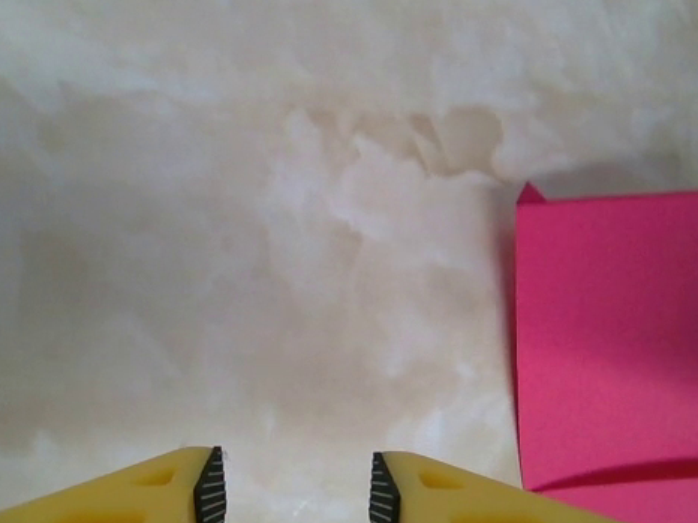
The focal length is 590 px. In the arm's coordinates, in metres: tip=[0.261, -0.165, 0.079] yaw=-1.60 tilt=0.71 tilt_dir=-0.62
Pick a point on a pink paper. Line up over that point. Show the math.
Pink paper: pixel (641, 286)
Spot straight below the gripper: (184, 420)
Gap right in the picture: about 0.149 m
Gap up in the picture: about 0.039 m
Picture right, in the arm's axes = (cos(yaw), sin(yaw)) = (cos(-1.60), sin(-1.60)) = (-0.029, -1.000)
Picture up, in the arm's axes = (-sin(yaw), cos(yaw)) = (1.000, -0.029)
Move = gap right * picture right + gap up * picture up = 0.149 * (-0.029, -1.000) + 0.039 * (1.000, -0.029) = (0.035, -0.150) m
Target = tip + move = (0.261, -0.165) + (0.035, -0.150) = (0.296, -0.315) m
Length of the move = sqrt(0.035^2 + (-0.150)^2) = 0.154 m
Lined up already (within 0.02 m)? 0.154 >= 0.02, so no
